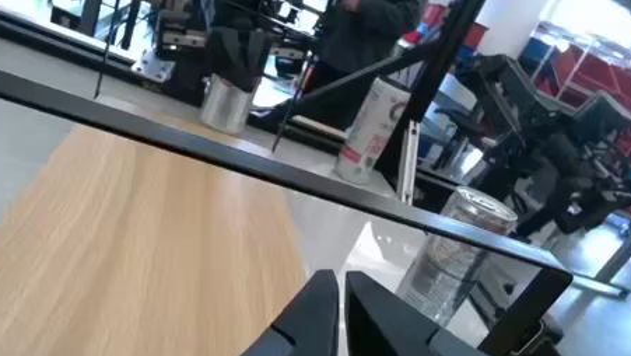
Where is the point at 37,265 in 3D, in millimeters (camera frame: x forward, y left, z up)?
(250, 161, -50)

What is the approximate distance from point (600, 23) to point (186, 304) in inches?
137.66

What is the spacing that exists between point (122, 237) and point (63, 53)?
0.47 m

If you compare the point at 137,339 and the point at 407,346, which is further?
the point at 137,339

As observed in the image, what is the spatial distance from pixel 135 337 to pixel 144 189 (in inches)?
6.86

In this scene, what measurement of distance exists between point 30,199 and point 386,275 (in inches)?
15.16

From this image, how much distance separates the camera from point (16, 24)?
25.32 inches

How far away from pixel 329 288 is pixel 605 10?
3.60 meters

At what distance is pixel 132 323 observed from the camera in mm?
245

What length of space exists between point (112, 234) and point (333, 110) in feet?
1.80

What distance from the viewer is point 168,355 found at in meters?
0.23

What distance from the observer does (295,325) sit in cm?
7.3

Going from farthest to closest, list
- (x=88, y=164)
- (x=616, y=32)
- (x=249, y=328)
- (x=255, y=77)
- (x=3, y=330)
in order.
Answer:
(x=616, y=32), (x=255, y=77), (x=88, y=164), (x=249, y=328), (x=3, y=330)

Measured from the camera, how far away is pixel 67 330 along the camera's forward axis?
219 mm

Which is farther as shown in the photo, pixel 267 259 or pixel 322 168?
pixel 322 168

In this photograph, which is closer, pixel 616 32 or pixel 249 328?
pixel 249 328

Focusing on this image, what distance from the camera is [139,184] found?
1.272ft

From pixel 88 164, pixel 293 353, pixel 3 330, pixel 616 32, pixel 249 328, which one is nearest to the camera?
pixel 293 353

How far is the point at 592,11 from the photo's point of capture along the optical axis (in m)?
3.00

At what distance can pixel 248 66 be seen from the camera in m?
0.59

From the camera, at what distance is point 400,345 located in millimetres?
67

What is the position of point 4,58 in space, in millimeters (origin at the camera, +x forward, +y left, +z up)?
(569, 396, 152)

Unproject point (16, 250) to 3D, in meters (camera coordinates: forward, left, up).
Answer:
(0.253, 0.175, -0.042)
